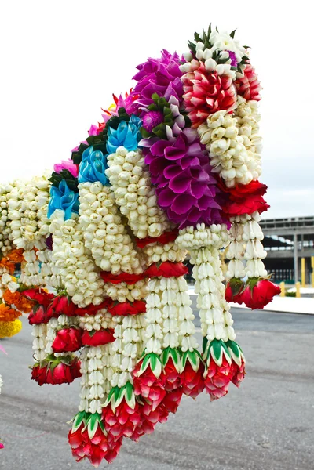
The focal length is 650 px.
Q1. How much is the width of the pink flower at pixel 206,94?
A: 2.0 inches
B: 4.4 inches
A1. A

Q2. What's the depth to the white flower cluster at pixel 74,261?
A: 82.9 inches
B: 13.9 inches
C: 25.3 inches
D: 45.8 inches
A2. C

